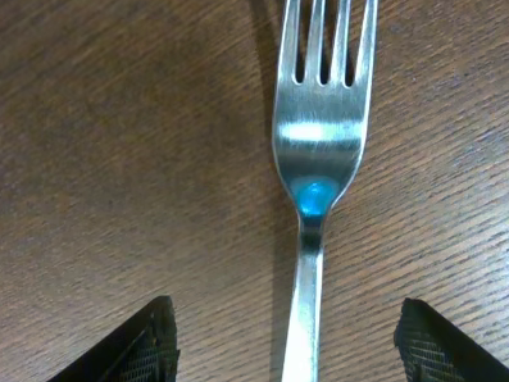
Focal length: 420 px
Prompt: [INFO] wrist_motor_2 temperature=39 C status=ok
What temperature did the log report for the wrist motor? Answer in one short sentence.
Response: The log reported a wrist motor temperature of 39 C.

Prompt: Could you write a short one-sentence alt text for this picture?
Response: A shiny metal fork lies on a brown wood-grained surface between two black gripper tips.

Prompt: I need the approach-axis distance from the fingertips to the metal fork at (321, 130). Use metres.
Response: Roughly 0.04 meters

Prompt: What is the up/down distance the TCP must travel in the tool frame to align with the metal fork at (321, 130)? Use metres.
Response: Up: 0.03 meters

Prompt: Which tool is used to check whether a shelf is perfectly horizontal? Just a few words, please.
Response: A spirit level

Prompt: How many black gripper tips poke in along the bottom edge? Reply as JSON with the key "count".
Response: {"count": 2}

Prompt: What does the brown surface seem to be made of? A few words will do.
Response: Wood, or something wood-grained

